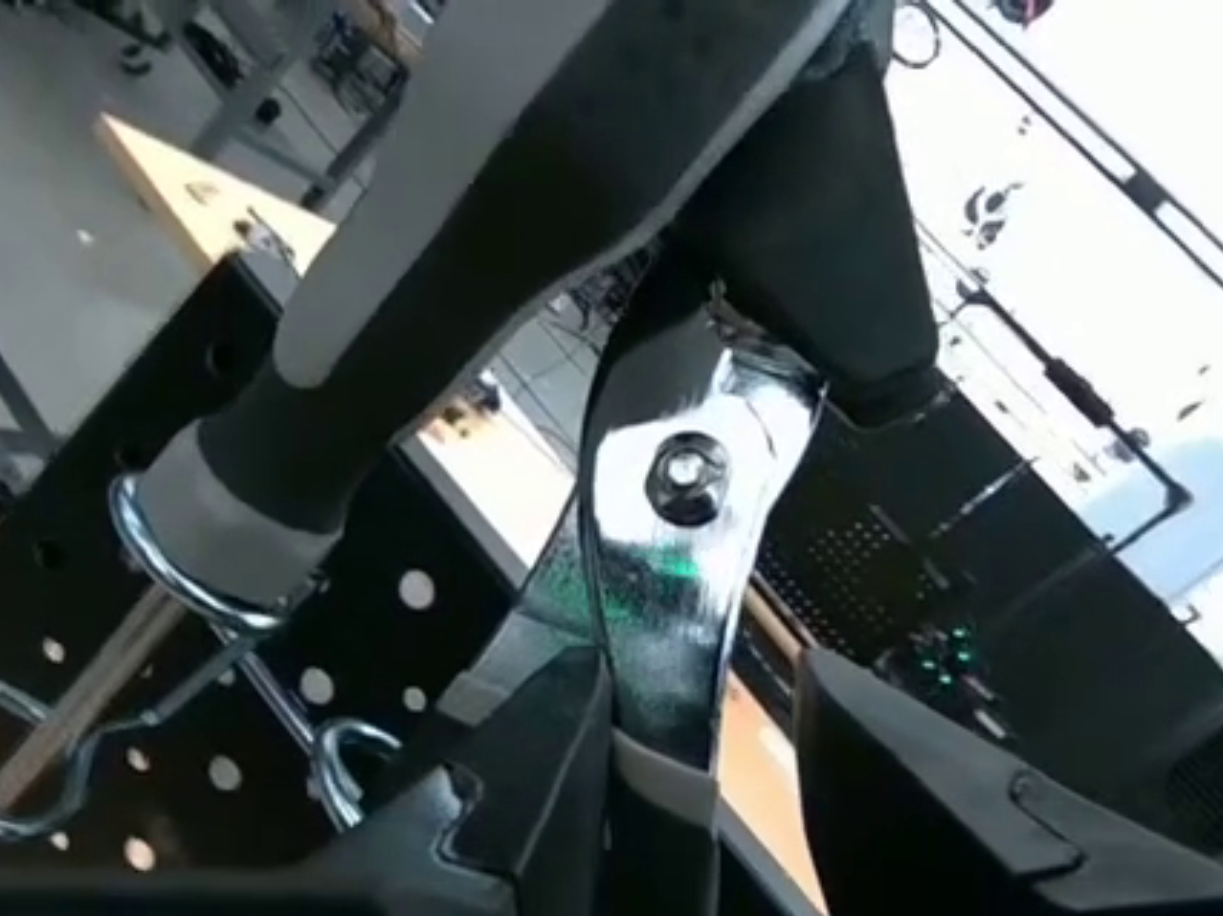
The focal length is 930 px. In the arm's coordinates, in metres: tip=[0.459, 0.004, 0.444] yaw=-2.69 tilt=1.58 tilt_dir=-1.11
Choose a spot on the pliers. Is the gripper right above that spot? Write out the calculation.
Pliers: at (664, 575)
Spot straight below the gripper: (685, 694)
Offset right in the image ≈ -0.009 m
Offset up in the image ≈ 0.010 m
Image right, in the arm's axes = (cos(yaw), sin(yaw)) = (cos(-2.69), sin(-2.69)) = (-0.900, -0.436)
Image up, in the arm's axes = (-sin(yaw), cos(yaw)) = (0.436, -0.900)
Move = offset right × image right + offset up × image up = -0.009 × (-0.900, -0.436) + 0.010 × (0.436, -0.900) = (0.012, -0.005) m
Target = tip + move = (0.459, 0.004) + (0.012, -0.005) = (0.471, -0.001) m
Distance to move = √(0.012² + (-0.005)²) = 0.013 m
Lined up (within 0.02 m)? 0.013 < 0.02, so yes
